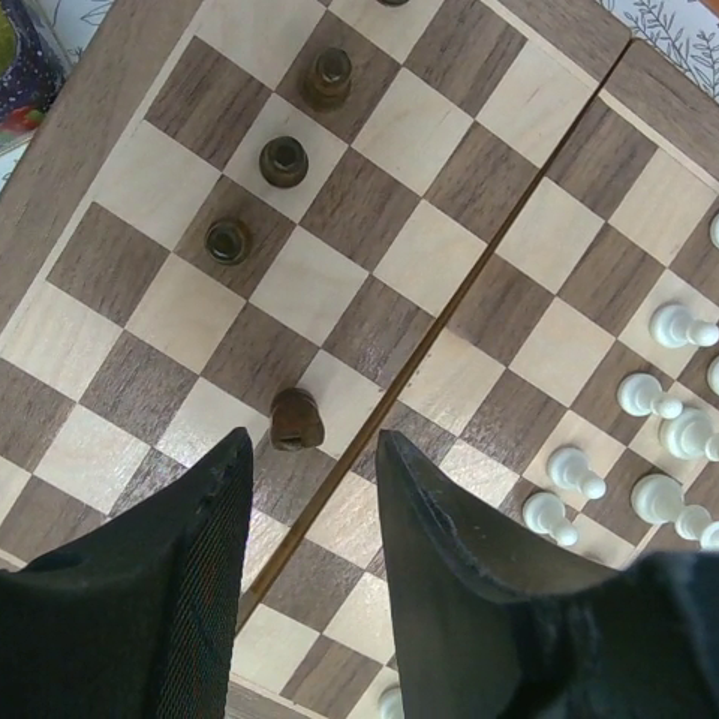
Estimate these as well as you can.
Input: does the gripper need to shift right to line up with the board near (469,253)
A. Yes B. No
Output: A. Yes
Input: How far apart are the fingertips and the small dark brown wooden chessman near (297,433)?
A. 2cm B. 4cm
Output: B. 4cm
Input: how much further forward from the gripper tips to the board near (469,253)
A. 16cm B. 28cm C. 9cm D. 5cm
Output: C. 9cm
